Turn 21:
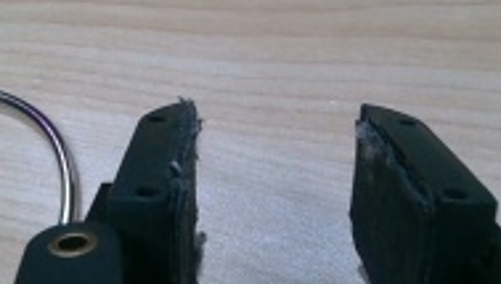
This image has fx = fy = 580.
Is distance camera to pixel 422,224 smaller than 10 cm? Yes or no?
Yes.
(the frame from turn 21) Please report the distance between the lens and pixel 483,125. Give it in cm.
Pixel 483,125 sits about 15.0 cm away.
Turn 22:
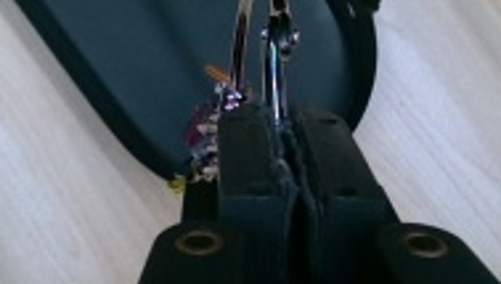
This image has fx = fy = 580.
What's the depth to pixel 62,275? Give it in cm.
Somewhere near 32.8 cm.
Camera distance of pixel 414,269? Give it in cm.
It's about 7.0 cm away.
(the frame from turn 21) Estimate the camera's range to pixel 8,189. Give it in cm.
Roughly 14.4 cm from the viewpoint.
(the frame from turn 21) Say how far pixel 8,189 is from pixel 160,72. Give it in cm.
Approximately 5.2 cm.
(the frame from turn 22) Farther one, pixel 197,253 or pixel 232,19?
Probably pixel 232,19.
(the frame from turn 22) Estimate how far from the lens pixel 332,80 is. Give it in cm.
It's roughly 33.9 cm from the lens.
